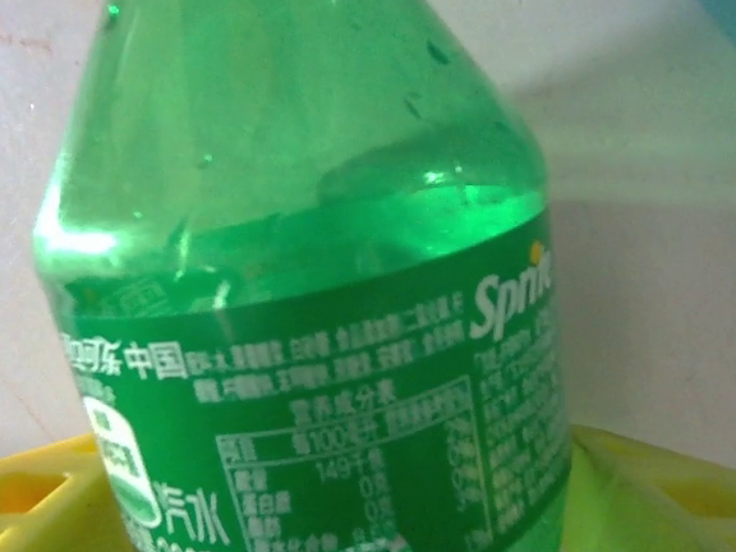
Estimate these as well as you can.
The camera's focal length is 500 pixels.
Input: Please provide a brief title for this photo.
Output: Close-Up of a Sprite Bottle
Input: So how far away from us is the surface at (469, 313) in this picture?
Output: 6.0 cm.
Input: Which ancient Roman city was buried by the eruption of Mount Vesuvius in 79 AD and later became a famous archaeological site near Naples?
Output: The city was Pompeii.
Input: The surface at (469, 313) to the surface at (542, 19), how far?
Output: 5.6 cm.
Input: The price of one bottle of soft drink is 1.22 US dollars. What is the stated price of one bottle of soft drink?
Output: 1.22 US dollars
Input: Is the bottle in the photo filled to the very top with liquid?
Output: No, there is empty space above the liquid in the bottle.
Input: Tell me how far it is between the Sprite bottle near (306, 281) and the surface at (598, 326).
Output: 6.7 cm.
Input: Tell me how far into the scene the Sprite bottle near (306, 281) sits, measured from the camera.
Output: 5.5 cm.
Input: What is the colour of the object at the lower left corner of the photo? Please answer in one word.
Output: Yellow
